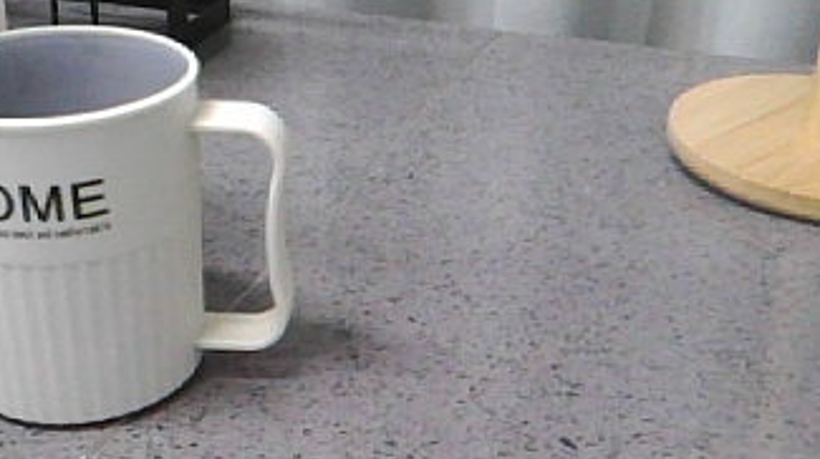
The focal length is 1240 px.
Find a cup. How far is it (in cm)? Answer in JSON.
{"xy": [66, 235], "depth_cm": 32.8}
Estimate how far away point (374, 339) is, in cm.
40.5
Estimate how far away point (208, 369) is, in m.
0.388
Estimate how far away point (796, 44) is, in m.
0.664
